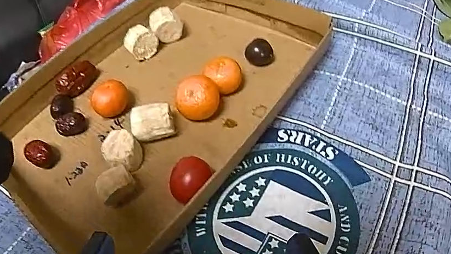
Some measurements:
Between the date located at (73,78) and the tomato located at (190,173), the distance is 6.4 inches.
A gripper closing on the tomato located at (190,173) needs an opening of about 1.2 inches.
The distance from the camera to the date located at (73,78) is 11.9 inches.
